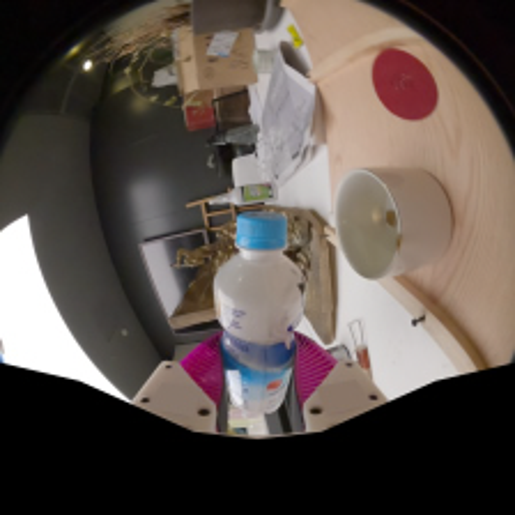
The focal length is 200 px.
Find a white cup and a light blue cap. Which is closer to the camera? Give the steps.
White cup: pixel (389, 221), depth ≈ 17.5 cm
Light blue cap: pixel (256, 228), depth ≈ 9.7 cm
Depths: 9.7 < 17.5
Closer to the camera: light blue cap
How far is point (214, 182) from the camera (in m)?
2.159
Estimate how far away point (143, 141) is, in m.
1.822
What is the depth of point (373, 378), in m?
0.245
